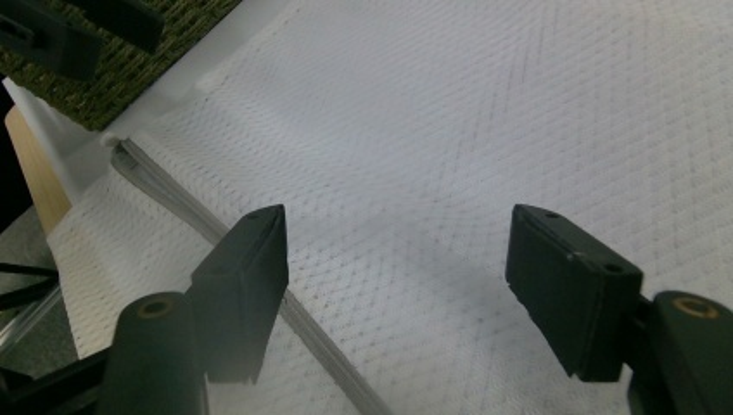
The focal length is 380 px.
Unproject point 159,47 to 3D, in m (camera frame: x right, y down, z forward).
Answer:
(-0.168, -0.132, 0.305)

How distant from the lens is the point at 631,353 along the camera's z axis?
0.206ft

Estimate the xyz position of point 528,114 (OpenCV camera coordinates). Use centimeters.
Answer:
(7.7, -4.4, 17.7)

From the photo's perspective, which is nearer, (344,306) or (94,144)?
(344,306)

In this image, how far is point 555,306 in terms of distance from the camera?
0.07m

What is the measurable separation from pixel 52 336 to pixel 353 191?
1.51 meters

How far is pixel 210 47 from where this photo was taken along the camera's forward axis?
31.1 centimetres

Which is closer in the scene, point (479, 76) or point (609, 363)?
point (609, 363)

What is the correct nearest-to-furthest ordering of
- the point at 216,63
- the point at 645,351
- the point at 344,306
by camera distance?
the point at 645,351
the point at 344,306
the point at 216,63

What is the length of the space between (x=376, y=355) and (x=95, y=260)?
0.651 ft

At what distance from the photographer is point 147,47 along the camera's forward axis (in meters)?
0.24

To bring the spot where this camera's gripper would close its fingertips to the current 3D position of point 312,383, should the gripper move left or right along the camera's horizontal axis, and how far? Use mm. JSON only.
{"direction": "left", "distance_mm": 31}

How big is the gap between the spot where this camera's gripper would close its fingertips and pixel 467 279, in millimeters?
55

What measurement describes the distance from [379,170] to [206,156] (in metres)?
0.12

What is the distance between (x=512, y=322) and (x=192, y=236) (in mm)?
174

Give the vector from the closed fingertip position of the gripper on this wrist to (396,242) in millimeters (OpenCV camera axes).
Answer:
(5, 7, 57)

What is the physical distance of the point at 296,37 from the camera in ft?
0.89

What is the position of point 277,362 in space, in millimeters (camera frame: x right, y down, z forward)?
(-38, 67, 163)

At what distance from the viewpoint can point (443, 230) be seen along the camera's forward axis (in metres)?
0.17

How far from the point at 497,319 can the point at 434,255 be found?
0.04 metres

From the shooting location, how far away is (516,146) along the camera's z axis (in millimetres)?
172

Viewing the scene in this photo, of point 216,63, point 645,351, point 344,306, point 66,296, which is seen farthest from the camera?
point 216,63

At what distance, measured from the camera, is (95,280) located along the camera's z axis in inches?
8.98

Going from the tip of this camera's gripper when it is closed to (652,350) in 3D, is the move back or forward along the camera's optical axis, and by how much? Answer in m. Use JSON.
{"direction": "back", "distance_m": 0.054}

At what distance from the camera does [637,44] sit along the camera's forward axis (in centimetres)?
17.3

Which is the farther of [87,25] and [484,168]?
[87,25]

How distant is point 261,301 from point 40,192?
33.4 cm
